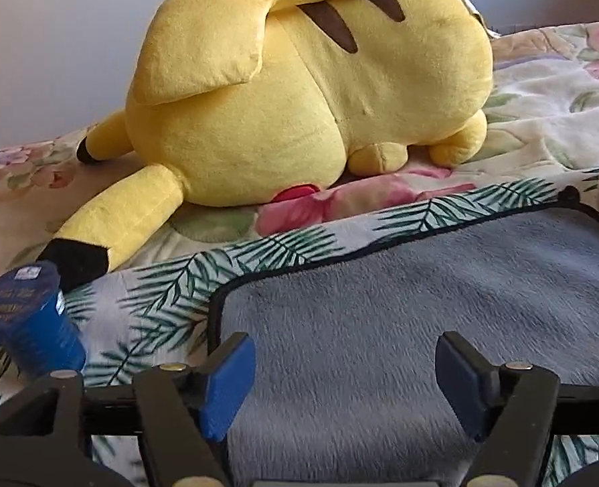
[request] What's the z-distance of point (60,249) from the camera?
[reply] Measured from the camera, point (60,249) is 369 mm away.
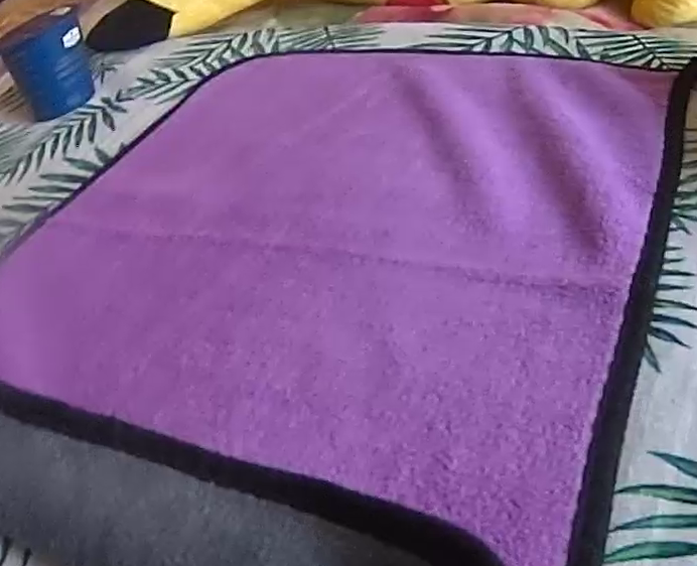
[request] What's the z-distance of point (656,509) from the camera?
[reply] Measured from the camera, point (656,509) is 170 mm away.
